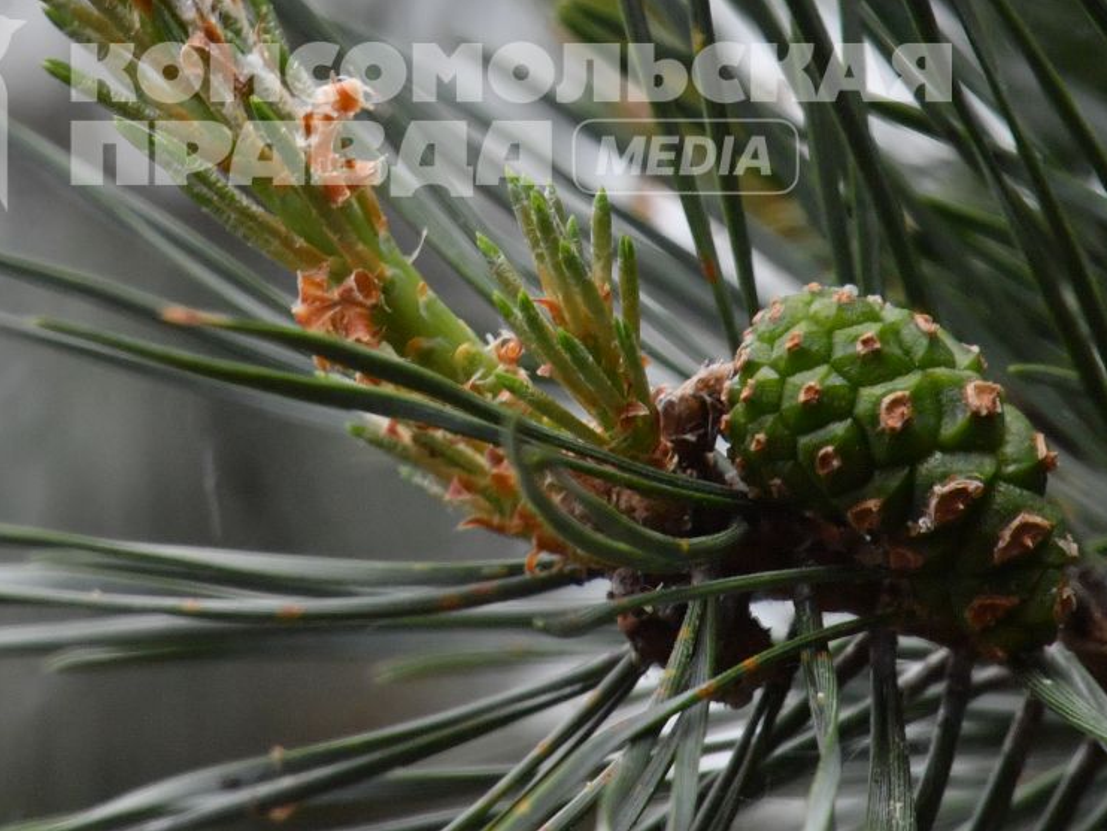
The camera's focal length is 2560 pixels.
Input: What distance is the green pine cone from the camera at?
Output: 0.165 metres
Input: Depth of the surface at 992,546 from the viewer?
Output: 0.165 metres
Input: From the camera, how far is the surface at 873,363?
Output: 0.166 metres
Input: I'd like the distance from the camera to the surface at 831,582.
Output: 0.171 metres
Input: The surface at 588,396 is how far from the camera?
Output: 0.168 metres
